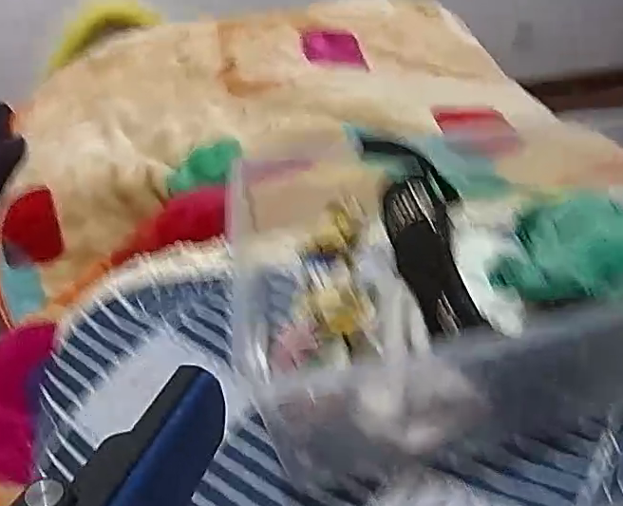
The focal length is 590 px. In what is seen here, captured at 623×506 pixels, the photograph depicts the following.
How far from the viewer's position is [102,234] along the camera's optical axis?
60.5cm

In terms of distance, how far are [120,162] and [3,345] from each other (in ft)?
0.82

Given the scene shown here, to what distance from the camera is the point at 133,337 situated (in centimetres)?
30.5

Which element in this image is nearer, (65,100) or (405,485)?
(405,485)

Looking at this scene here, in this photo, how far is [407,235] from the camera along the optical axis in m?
0.23

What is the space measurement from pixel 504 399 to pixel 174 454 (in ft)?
0.48

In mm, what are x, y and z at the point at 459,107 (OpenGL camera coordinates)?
(172, 172, -660)

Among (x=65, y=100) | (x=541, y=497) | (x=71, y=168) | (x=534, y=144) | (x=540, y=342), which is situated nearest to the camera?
(x=540, y=342)

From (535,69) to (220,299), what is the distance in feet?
6.06

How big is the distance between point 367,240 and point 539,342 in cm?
8.2

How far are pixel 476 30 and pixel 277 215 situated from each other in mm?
1603

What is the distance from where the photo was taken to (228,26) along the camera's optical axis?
781 mm

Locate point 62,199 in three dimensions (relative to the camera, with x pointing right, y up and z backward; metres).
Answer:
(-0.278, 0.052, -0.601)

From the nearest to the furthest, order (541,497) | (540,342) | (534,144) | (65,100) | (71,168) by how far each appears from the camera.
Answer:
(540,342)
(541,497)
(534,144)
(71,168)
(65,100)

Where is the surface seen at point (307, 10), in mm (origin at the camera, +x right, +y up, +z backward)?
(-19, 364, -837)

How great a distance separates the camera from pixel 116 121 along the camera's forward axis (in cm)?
67.7

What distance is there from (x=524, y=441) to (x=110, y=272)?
40.6 cm

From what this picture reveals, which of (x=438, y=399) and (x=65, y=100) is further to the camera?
(x=65, y=100)

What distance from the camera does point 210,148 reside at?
627mm

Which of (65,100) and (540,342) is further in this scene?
(65,100)

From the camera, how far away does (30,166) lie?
630 mm

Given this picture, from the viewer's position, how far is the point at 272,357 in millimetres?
212

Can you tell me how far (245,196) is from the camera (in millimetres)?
282
